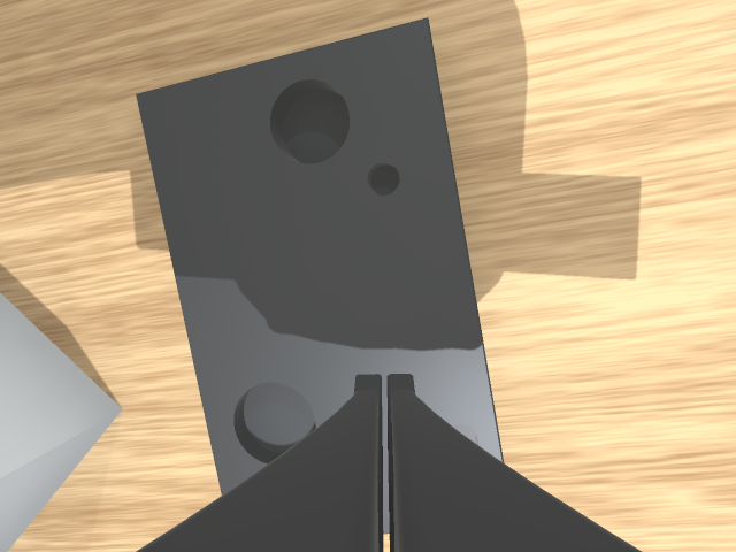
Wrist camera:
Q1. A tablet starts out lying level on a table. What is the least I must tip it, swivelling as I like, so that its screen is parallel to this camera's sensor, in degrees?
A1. 11

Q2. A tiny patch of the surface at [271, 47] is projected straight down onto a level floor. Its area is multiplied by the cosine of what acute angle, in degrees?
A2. 0

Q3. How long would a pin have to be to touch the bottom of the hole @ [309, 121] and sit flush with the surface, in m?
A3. 0.01

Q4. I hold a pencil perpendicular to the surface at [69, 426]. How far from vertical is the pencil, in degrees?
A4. 90

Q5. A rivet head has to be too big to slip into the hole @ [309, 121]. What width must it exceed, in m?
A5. 0.02

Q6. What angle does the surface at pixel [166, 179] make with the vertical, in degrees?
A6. 90

